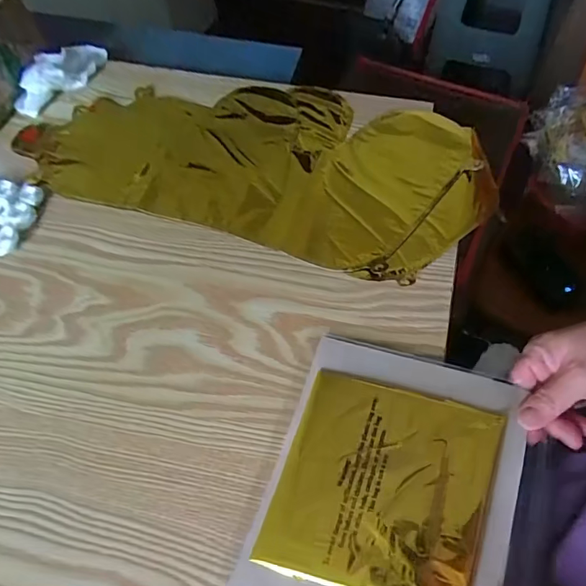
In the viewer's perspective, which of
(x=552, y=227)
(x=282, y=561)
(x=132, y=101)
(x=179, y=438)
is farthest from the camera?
(x=552, y=227)

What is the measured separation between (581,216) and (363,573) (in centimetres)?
69.4

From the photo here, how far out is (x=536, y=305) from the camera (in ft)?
2.476

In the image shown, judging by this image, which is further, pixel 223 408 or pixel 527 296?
pixel 527 296

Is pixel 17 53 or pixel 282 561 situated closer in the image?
pixel 282 561

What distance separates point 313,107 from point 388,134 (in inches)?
3.63

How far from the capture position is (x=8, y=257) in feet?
1.461

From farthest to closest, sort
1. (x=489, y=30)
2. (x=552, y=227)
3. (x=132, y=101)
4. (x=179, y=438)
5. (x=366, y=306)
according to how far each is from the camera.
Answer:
(x=489, y=30), (x=552, y=227), (x=132, y=101), (x=366, y=306), (x=179, y=438)

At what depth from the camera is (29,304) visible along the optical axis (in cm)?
41.8

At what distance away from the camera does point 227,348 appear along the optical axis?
37.1 centimetres

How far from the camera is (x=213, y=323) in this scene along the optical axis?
385 mm

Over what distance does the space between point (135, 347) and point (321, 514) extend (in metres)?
0.199

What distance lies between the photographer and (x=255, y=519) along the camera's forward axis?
0.295 meters

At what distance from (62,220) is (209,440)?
264mm

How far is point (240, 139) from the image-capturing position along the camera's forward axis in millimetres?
498

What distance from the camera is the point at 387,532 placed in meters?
0.266

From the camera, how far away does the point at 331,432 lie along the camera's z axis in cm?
31.1

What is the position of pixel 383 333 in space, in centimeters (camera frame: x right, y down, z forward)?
(7.5, 3.4, 36.2)

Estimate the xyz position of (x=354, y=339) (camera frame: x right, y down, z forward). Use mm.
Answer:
(50, 39, 357)

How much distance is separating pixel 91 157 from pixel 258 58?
0.913 ft

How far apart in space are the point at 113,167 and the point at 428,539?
433 mm

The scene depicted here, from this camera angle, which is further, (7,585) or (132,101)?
(132,101)

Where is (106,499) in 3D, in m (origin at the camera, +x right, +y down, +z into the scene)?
(-0.127, 0.145, 0.318)
